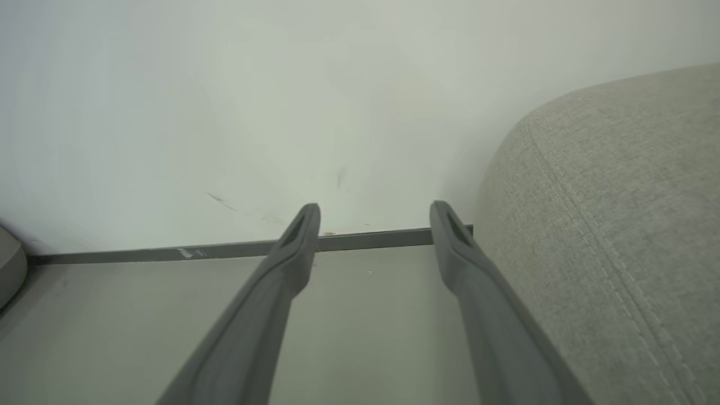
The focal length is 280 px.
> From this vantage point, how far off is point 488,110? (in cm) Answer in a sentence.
Its depth is about 35.4 cm.
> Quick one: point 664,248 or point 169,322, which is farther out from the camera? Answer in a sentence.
Point 169,322 is further away.
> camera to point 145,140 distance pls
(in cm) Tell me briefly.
Roughly 45.8 cm from the viewpoint.
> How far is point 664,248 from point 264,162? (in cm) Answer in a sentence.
That's roughly 45.8 cm.
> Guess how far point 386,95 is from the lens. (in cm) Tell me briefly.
Approximately 35.8 cm.
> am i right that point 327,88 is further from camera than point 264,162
No
